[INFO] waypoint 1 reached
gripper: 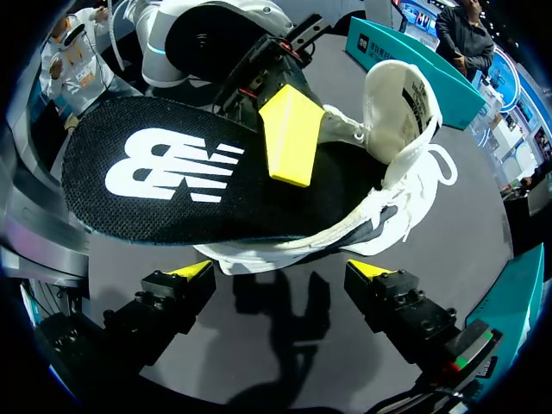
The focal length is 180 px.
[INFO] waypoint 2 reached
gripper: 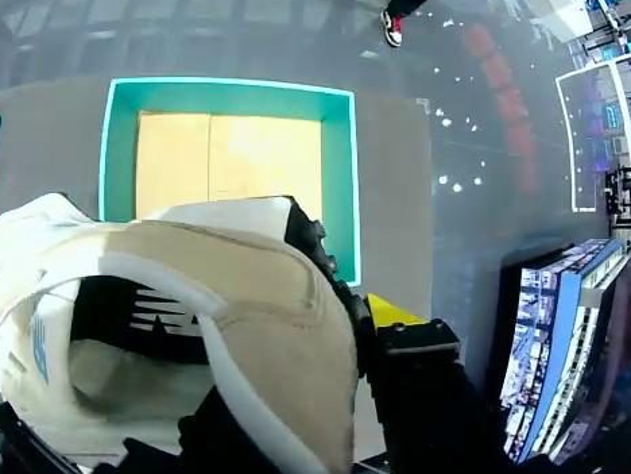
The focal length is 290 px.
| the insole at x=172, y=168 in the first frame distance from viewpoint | 0.05 m |
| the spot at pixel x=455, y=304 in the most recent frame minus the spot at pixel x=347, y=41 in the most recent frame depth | 0.51 m |
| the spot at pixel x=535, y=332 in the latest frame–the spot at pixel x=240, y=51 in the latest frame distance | 2.26 m |
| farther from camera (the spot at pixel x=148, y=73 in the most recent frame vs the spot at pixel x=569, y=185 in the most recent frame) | The spot at pixel x=569, y=185 in the most recent frame |
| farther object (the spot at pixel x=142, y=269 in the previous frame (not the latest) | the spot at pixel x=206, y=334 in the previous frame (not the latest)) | The spot at pixel x=142, y=269 in the previous frame (not the latest) |
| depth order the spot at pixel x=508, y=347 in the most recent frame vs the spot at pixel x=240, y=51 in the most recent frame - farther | The spot at pixel x=508, y=347 in the most recent frame |
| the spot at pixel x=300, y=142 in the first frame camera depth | 0.07 m |
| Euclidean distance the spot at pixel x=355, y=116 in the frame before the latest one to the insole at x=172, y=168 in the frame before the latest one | 0.31 m |
